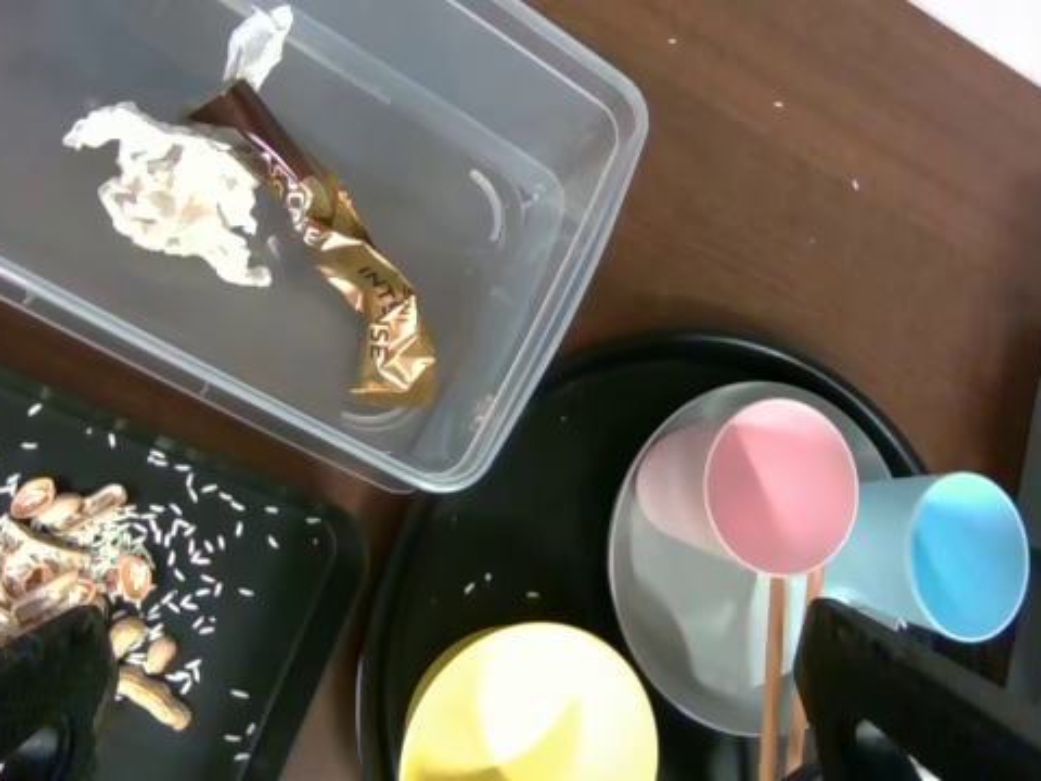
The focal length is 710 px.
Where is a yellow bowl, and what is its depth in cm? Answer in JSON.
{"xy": [530, 712], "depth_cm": 35.0}
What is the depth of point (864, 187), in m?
0.452
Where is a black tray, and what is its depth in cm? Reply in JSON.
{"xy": [270, 647], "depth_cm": 32.6}
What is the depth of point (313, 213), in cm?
28.8
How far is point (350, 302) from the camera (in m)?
0.333
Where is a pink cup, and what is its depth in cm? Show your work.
Pixel: (747, 489)
Opposite edges: (722, 555), (782, 399)
Size in pixels = √((782 − 722)² + (555 − 399)²) = 167 px
Physical size ≈ 7.5 cm
Depth = focal length × physical size / size in pixels = 710 × 7.5 / 167 = 31.9 cm
